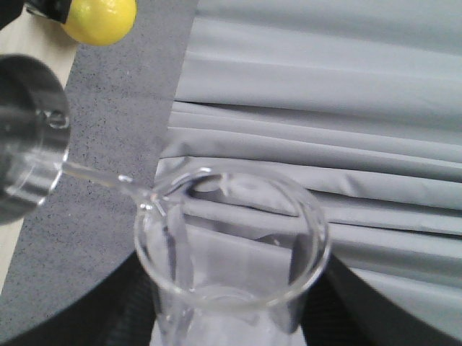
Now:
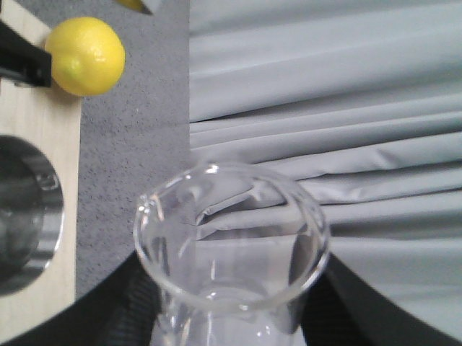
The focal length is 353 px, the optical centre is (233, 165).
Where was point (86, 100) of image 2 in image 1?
[80, 48]
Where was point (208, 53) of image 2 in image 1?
[210, 37]
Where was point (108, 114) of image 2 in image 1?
[98, 69]
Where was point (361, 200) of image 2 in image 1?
hidden
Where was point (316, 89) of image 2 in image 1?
[305, 102]
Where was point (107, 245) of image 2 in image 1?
[64, 201]
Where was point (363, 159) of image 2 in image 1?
[331, 181]
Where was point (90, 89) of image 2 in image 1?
[93, 37]
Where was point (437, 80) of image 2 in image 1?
[415, 125]
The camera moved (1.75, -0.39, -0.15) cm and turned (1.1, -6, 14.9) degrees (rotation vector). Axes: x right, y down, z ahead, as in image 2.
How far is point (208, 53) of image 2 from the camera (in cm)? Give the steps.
Same point in image 1: (210, 37)
Lens distortion: small
Corrected for the turn = (210, 37) rotated by (-1.1, 6, -14.9) degrees = (216, 51)
Parallax in x = 216 - 208 = 8 px, too small to triangulate
Estimated depth ≈ 74.2 cm
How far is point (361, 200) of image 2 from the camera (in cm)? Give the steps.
Same point in image 1: hidden, so can't triangulate
Estimated depth ≈ 57.3 cm
